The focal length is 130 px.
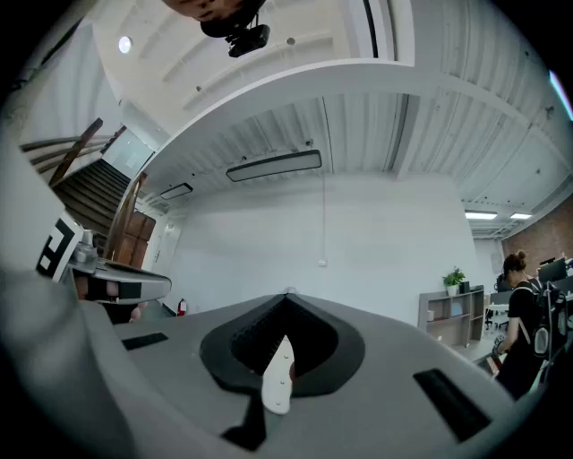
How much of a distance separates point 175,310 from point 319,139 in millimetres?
3396

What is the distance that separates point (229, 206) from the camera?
2.262 meters

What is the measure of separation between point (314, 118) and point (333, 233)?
1262mm

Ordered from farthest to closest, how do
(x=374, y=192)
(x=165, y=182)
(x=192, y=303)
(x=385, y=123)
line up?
(x=165, y=182) > (x=192, y=303) > (x=374, y=192) > (x=385, y=123)

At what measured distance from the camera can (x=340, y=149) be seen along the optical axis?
145.5 cm

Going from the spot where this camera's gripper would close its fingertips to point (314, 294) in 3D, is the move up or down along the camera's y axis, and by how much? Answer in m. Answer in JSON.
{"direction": "down", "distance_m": 0.634}

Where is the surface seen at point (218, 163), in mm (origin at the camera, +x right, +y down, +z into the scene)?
(-1078, -1004, 1882)

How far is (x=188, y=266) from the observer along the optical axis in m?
2.026

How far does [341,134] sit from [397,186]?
983 millimetres

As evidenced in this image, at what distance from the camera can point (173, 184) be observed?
2416mm

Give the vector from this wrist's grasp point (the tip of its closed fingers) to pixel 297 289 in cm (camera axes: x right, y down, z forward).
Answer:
(12.6, 60.4, 125.4)

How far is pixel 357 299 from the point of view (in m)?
1.127

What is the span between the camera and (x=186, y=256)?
2.145m

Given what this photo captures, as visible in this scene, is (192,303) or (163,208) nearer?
(192,303)

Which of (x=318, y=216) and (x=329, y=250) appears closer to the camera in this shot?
(x=329, y=250)

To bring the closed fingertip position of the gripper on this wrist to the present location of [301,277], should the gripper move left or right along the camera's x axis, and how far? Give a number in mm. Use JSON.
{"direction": "right", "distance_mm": 166}

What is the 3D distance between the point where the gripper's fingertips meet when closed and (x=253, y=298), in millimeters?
1608

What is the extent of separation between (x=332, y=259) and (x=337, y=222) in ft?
1.437

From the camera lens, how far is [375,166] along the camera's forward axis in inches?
61.46

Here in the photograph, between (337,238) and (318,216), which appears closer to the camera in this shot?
(337,238)

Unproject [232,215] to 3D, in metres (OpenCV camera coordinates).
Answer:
(-0.898, -0.195, 2.148)

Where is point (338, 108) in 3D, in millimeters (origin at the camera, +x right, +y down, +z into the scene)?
(508, -1158, 1010)

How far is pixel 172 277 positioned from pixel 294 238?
249.2 cm

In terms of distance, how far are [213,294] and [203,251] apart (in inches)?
29.89

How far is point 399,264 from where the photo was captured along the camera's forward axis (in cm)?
111.0

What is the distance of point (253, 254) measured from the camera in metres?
1.713

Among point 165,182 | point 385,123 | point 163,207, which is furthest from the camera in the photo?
point 163,207
